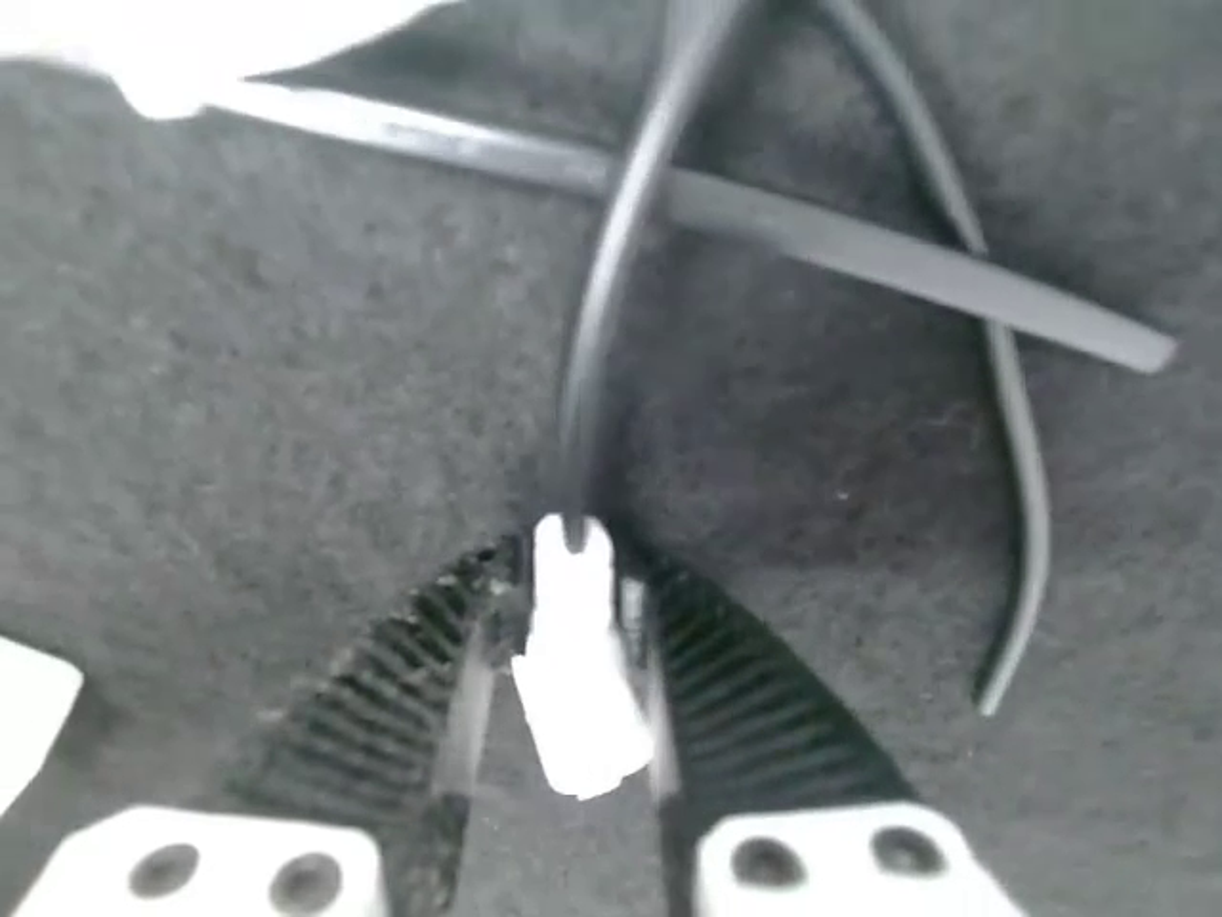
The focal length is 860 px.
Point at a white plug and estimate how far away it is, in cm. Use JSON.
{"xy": [573, 667], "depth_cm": 11.6}
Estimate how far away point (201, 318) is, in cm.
10.1
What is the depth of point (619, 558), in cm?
11.8
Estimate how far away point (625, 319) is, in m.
0.10
